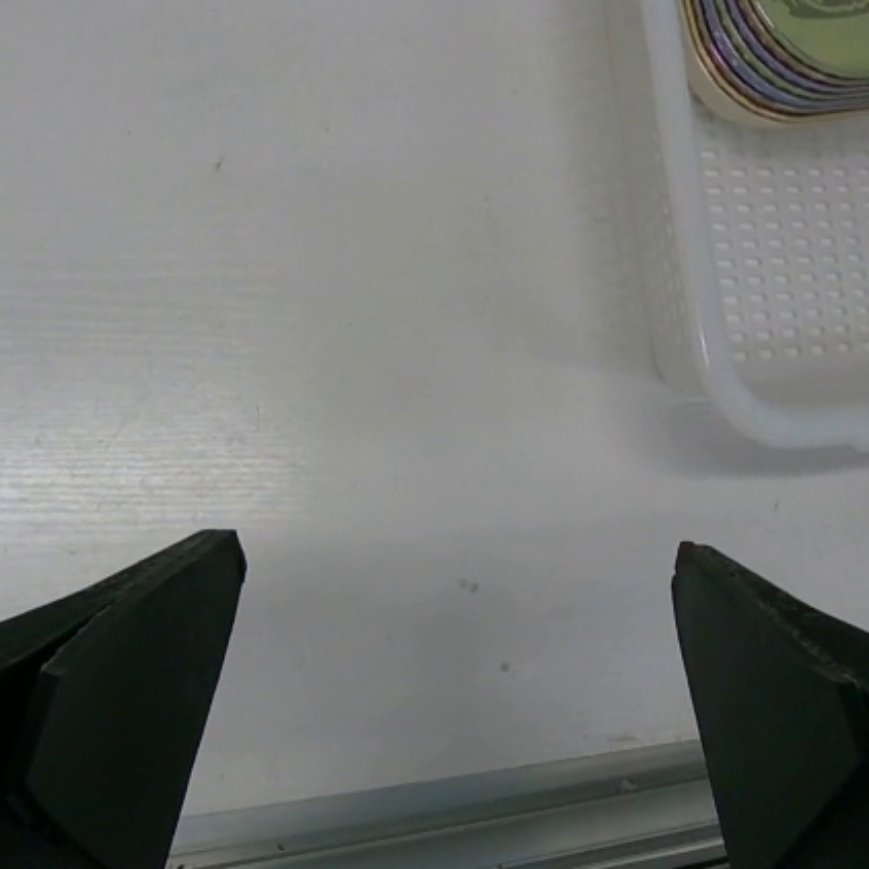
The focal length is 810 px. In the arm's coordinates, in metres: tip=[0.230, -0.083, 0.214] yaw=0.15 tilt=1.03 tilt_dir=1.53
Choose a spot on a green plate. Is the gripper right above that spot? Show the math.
Green plate: pixel (857, 21)
Spot straight below the gripper: (332, 560)
Gap right in the image ≈ 0.213 m
Gap up in the image ≈ 0.236 m
Image right, in the arm's axes = (cos(yaw), sin(yaw)) = (cos(0.15), sin(0.15)) = (0.989, 0.149)
Image up, in the arm's axes = (-sin(yaw), cos(yaw)) = (-0.149, 0.989)
Move = gap right * image right + gap up * image up = 0.213 * (0.989, 0.149) + 0.236 * (-0.149, 0.989) = (0.175, 0.265) m
Target = tip + move = (0.230, -0.083) + (0.175, 0.265) = (0.405, 0.182) m
Distance to move = sqrt(0.175^2 + 0.265^2) = 0.318 m
Lined up (within 0.02 m)? 0.318 >= 0.02, so no
